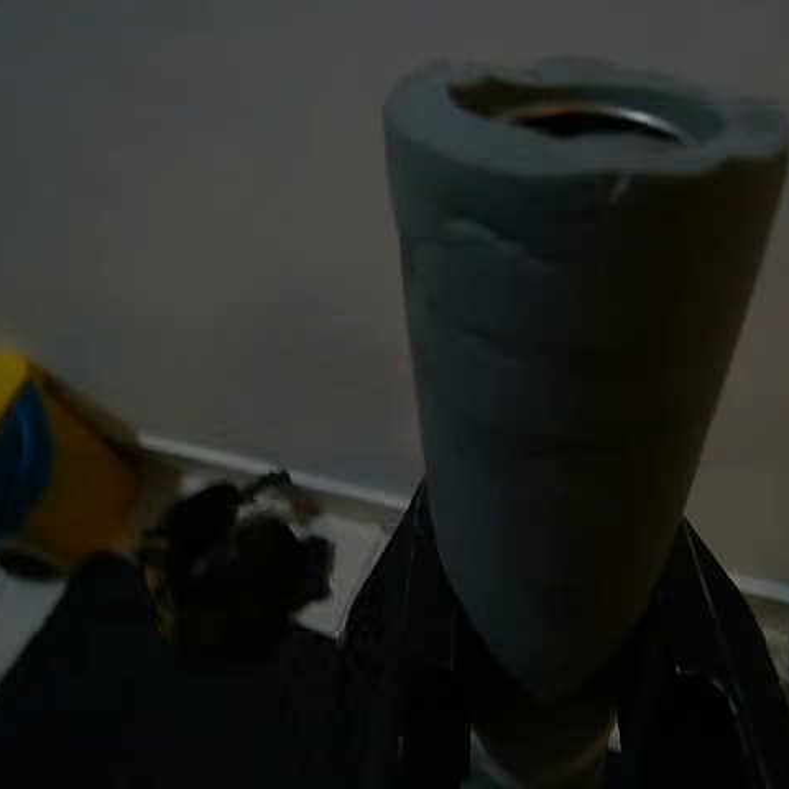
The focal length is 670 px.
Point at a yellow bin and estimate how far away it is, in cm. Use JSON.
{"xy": [74, 521], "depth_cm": 84.6}
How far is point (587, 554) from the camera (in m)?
0.058
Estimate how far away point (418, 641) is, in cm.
6.1
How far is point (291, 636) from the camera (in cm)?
77.5
